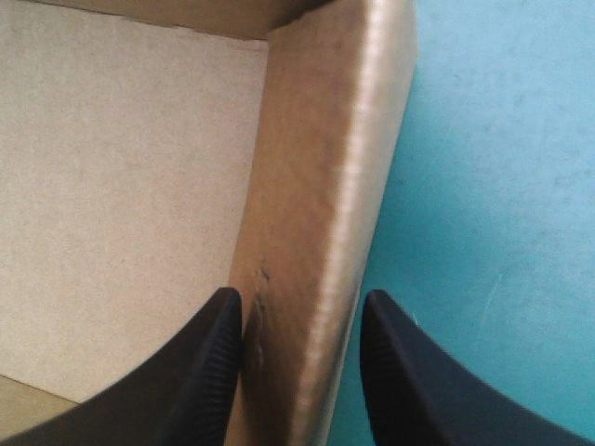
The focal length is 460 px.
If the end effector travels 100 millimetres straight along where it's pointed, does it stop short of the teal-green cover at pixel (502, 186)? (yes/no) no
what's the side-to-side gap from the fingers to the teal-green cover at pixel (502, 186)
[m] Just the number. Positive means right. 0.072
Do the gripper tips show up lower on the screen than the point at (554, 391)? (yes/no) no
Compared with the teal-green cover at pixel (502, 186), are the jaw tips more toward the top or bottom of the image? bottom
